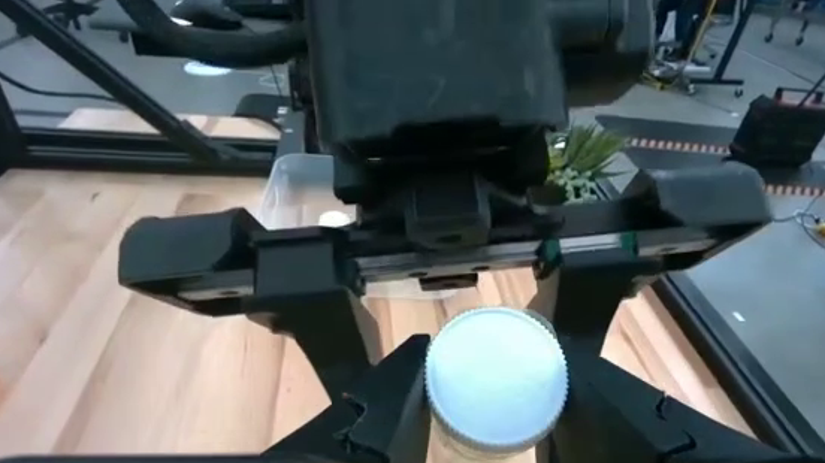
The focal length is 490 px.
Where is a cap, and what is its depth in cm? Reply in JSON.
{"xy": [495, 377], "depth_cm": 9.5}
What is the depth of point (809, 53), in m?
5.047
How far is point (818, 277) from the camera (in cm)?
226.8
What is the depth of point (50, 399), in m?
0.349
